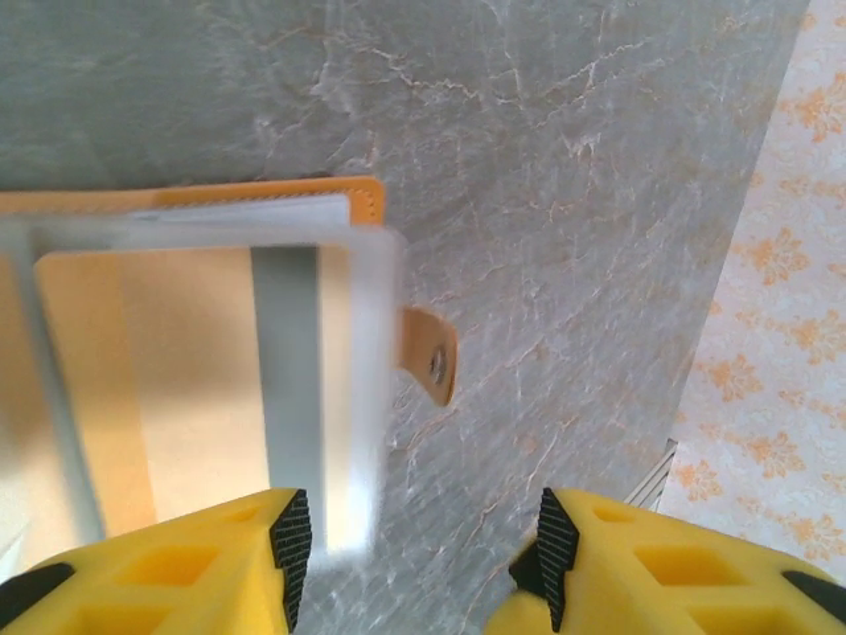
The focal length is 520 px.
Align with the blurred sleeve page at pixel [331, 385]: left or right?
left
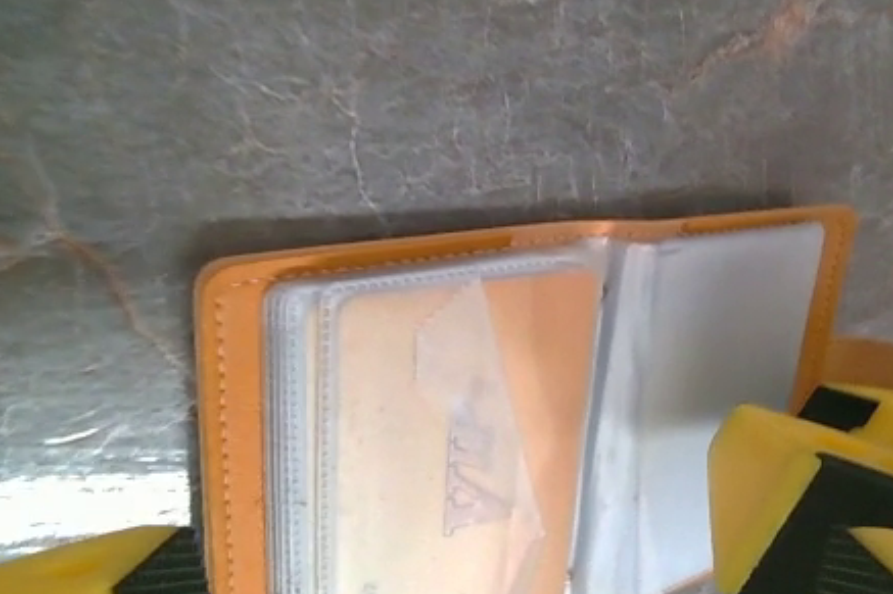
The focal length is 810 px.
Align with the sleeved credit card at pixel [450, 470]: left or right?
left
